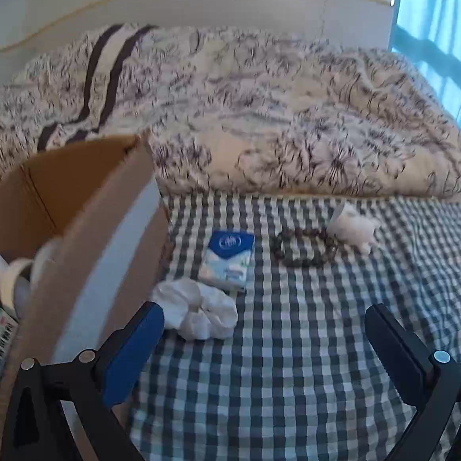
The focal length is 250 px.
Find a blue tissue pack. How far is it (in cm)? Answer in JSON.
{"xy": [227, 254], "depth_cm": 27.7}
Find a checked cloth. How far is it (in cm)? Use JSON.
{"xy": [296, 396], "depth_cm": 18.2}
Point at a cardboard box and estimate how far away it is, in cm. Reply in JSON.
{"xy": [62, 180], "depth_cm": 22.5}
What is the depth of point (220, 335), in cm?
21.7
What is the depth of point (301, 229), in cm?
33.5
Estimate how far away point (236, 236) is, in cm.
29.8
